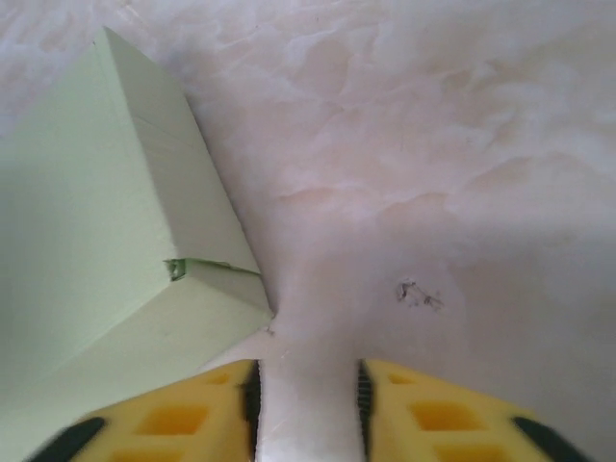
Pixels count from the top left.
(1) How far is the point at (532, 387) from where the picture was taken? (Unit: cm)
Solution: about 9.3cm
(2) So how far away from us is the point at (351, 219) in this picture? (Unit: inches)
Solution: about 4.9in
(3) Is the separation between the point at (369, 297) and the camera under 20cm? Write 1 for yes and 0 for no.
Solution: 1
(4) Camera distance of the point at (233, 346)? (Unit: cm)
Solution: about 13.3cm
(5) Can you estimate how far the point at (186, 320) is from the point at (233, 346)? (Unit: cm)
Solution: about 2.9cm
